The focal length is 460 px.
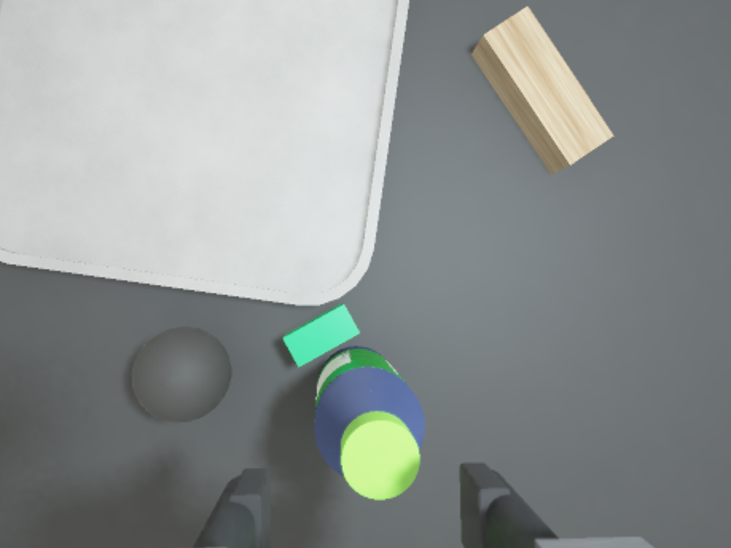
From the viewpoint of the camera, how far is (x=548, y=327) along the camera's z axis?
32.4 cm

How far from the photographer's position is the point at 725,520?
0.33 meters

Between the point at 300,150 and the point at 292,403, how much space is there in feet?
0.56

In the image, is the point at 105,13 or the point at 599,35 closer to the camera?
the point at 105,13

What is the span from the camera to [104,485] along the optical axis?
0.966ft

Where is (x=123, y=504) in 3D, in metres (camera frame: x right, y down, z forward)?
(-0.159, 0.152, 0.295)

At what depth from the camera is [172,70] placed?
30.3 cm

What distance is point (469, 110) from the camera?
0.32 metres

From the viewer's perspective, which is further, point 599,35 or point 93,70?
point 599,35

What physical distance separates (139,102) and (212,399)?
200 mm

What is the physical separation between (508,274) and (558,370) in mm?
74

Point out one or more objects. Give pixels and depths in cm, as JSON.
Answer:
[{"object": "ball", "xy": [182, 375], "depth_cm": 24.7}, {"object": "tray", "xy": [182, 136], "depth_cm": 30.2}, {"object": "block", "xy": [320, 335], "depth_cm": 28.2}, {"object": "bottle", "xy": [375, 432], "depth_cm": 17.6}]

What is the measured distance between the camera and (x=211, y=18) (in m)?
0.31

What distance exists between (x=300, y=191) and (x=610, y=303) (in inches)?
8.97

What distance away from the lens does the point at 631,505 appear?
32.6cm

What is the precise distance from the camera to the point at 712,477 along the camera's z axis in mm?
332

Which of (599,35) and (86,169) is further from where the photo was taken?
(599,35)

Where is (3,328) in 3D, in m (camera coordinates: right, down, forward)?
(-0.237, 0.036, 0.291)
